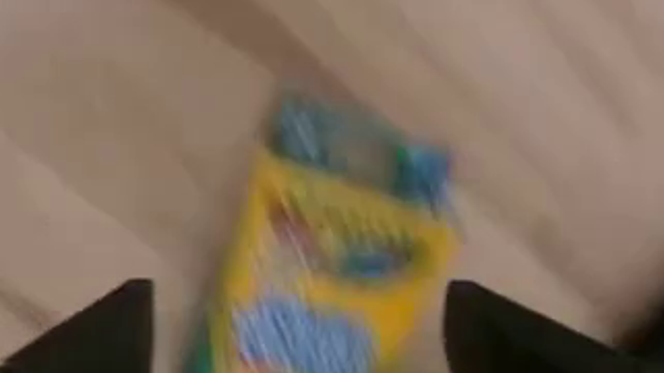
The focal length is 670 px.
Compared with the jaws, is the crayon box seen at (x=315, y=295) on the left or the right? right
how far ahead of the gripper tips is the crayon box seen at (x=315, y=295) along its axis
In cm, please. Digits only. 11.6
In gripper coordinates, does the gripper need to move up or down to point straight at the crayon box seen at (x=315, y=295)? down
